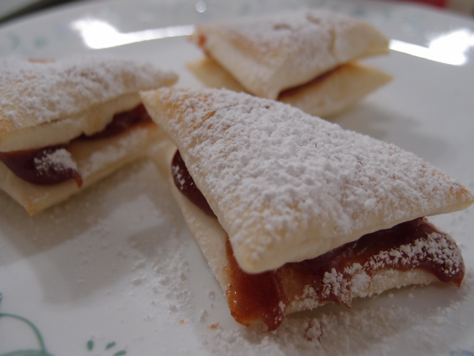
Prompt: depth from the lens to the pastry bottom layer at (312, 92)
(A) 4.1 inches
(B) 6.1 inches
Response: (B) 6.1 inches

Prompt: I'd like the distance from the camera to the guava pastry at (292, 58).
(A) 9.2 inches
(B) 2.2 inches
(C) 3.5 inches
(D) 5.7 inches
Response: (D) 5.7 inches

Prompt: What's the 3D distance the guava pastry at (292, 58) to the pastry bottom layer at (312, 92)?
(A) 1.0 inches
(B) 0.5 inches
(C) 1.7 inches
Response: (B) 0.5 inches

